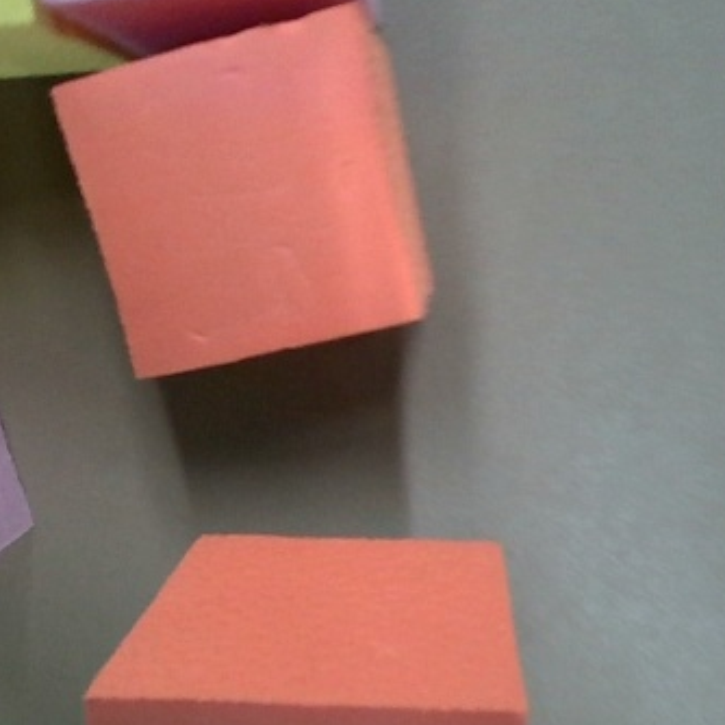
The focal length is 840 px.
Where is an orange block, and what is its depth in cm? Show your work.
Pixel: (242, 168)
Edges: (210, 42), (290, 347)
Apparent size = √((290 - 210)² + (347 - 42)²) = 315 px
Physical size ≈ 5.8 cm
Distance from the camera = focal length · physical size / apparent size = 840 · 5.8 / 315 = 15.5 cm
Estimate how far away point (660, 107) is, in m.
0.203
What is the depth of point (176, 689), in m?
0.116
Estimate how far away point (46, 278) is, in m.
0.228
